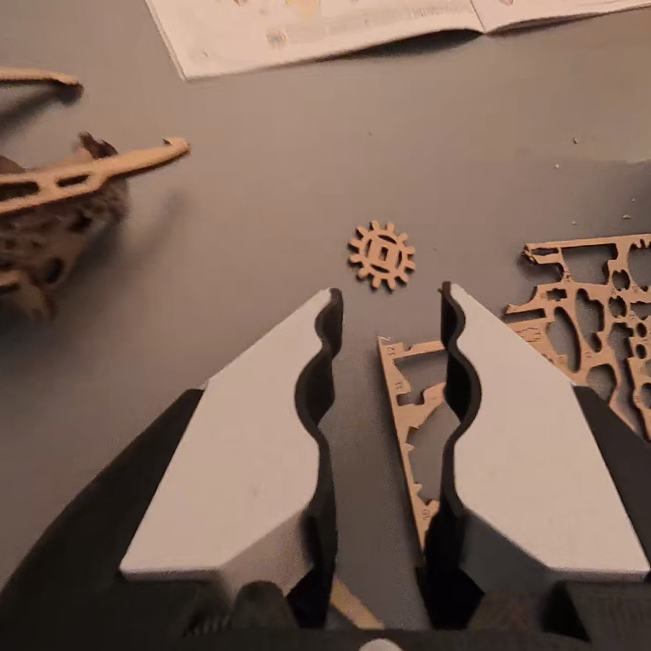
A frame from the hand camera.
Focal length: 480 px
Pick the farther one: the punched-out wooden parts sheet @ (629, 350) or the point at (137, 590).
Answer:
the punched-out wooden parts sheet @ (629, 350)
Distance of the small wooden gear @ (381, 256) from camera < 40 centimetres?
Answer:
yes
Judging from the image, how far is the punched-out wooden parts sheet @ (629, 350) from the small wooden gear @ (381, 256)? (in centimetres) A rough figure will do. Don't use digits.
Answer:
fourteen centimetres
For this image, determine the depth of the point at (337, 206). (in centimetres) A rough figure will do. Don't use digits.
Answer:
twenty centimetres
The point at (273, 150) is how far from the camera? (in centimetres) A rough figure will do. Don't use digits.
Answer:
twenty centimetres
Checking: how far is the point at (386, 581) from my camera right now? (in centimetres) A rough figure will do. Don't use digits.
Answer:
seventeen centimetres
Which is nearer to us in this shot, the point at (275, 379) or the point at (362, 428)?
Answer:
the point at (275, 379)
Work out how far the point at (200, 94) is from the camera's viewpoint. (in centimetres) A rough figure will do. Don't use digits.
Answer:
twenty centimetres
